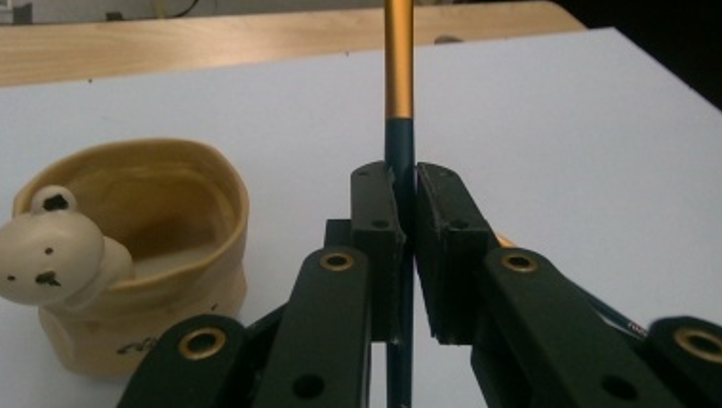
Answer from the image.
Calculate the distance from the thin brush seen at (397, 60) to the spot at pixel (597, 176). Roughly is fine.
Answer: approx. 12 in
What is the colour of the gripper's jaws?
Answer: The gripper's jaws are black.
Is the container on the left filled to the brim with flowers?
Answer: No, it is not.
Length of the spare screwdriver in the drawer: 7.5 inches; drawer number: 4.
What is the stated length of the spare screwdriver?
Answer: The stated length of the spare screwdriver is 7.5 inches.
What's the camera's distance to the thin brush seen at (397, 60)? Roughly is fine.
Answer: approx. 4 in
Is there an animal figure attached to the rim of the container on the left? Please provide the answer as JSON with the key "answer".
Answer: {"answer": "yes"}
Of the spot at pixel (21, 285) and the spot at pixel (200, 246), which lies nearer to the camera?
Answer: the spot at pixel (21, 285)
So how far is the spot at pixel (200, 246) from the spot at pixel (282, 273)? Roughly is fine.
Answer: approx. 2 in
